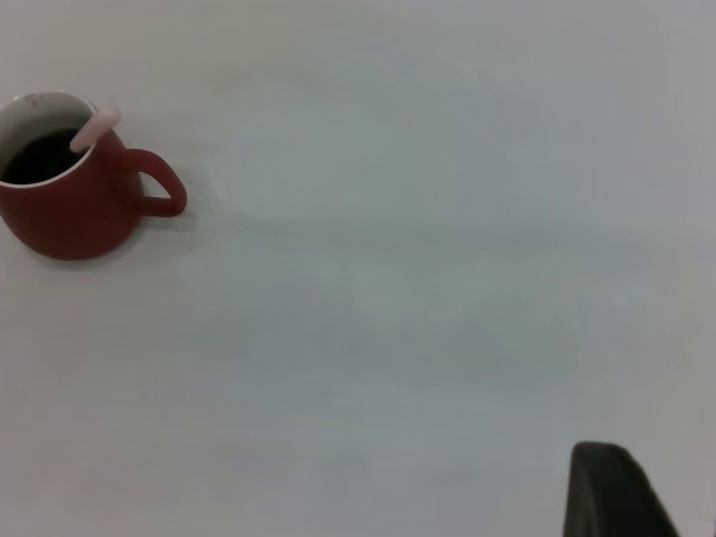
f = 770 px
> How far is the point at (421, 84) from where the picture was taken, in centimetres? Round it.
66 centimetres
> How far is the point at (135, 420) to the point at (421, 84), in centimetres? Round it.
36 centimetres
> How far away does the point at (212, 411) sit from the point where this was shot, in centimetres? Round it.
51 centimetres
> depth of the point at (282, 363)
Use centimetres. Round it.
53 centimetres
> please estimate depth for the point at (223, 387)
Use centimetres. Round it.
52 centimetres
> Compute the depth of the point at (77, 22) in camera coordinates. Use centimetres. Round it.
70 centimetres
